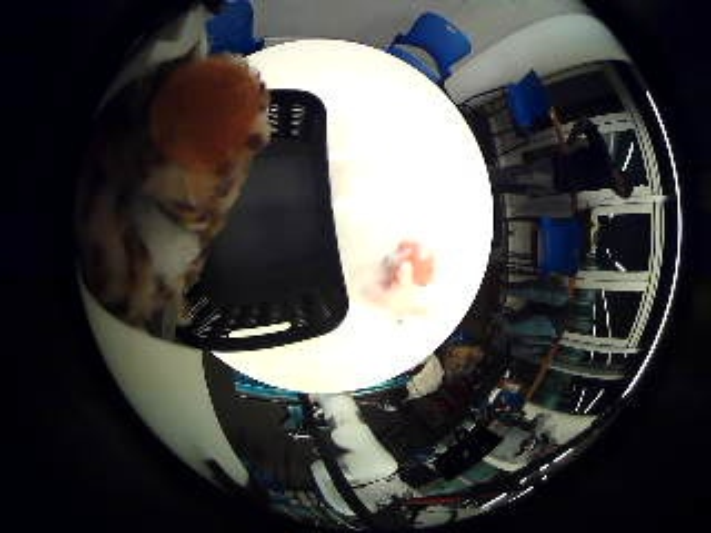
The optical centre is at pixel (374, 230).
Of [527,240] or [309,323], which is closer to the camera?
[309,323]

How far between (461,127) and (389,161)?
0.40 m

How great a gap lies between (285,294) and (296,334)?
124 mm

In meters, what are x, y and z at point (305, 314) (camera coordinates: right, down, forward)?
(-0.118, 0.147, 0.242)

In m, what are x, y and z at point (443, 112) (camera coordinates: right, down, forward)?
(0.249, -0.426, 0.520)

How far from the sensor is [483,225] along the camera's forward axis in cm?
57.2

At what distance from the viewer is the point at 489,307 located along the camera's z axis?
1837 mm

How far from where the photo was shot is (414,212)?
1.428 feet

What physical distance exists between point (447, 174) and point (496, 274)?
7.053 feet

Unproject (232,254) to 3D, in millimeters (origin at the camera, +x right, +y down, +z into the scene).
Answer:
(-281, 55, 254)

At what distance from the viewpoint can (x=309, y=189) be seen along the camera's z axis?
0.32 meters

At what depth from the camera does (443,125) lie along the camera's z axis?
0.51 m

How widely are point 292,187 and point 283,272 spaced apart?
170mm

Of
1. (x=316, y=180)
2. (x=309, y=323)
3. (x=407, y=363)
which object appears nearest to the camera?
(x=309, y=323)

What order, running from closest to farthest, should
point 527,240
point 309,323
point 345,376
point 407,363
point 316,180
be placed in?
1. point 309,323
2. point 316,180
3. point 345,376
4. point 407,363
5. point 527,240

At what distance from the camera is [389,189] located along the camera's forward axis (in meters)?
0.41

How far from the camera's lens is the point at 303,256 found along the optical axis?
313 millimetres

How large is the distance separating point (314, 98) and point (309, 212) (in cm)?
20.8

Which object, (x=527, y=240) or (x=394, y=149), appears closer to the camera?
(x=394, y=149)

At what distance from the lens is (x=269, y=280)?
28.2 centimetres

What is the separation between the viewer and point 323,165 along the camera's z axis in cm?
21.7

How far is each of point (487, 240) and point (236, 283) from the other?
0.79m

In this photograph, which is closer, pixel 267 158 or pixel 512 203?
pixel 267 158
